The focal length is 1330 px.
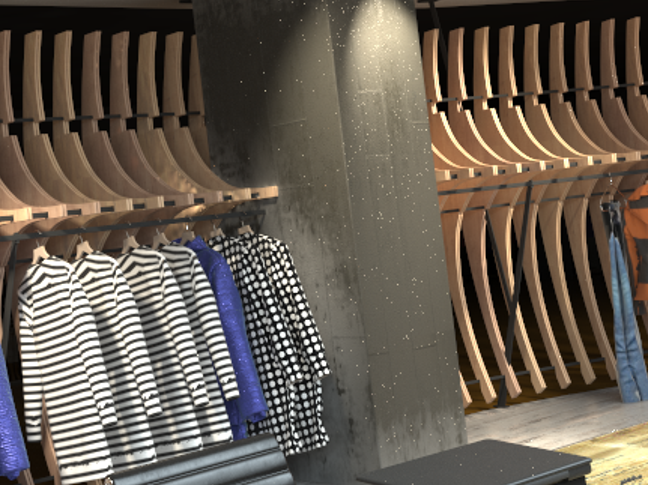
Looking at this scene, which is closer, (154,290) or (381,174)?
(154,290)

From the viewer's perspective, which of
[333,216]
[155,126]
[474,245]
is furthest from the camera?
[155,126]

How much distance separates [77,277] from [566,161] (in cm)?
352

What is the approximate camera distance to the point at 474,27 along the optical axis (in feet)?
38.7

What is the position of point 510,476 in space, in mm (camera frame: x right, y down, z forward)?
(332, 416, 2424)

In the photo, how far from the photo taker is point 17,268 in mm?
6903

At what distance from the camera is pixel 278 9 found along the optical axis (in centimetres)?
689

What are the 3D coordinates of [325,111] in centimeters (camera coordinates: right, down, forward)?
(1, -66, 669)

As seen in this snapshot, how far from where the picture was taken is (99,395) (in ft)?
19.2

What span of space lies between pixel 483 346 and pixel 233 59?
20.9ft

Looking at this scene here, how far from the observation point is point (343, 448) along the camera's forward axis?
6.84 meters

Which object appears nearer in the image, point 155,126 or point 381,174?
point 381,174

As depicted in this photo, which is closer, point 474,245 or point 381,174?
point 381,174

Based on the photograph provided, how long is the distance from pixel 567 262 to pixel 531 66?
13689mm

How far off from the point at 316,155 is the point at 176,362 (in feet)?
4.23

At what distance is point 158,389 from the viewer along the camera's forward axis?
644cm

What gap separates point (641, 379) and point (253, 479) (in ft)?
19.3

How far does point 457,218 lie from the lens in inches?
342

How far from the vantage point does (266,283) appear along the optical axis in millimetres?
6589

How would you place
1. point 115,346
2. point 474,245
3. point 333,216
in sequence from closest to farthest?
point 115,346 → point 333,216 → point 474,245

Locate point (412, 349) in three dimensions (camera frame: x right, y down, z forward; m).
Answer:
(0.45, 0.54, 6.84)

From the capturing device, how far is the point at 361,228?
6.67 m

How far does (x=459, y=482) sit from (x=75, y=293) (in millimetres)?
3811
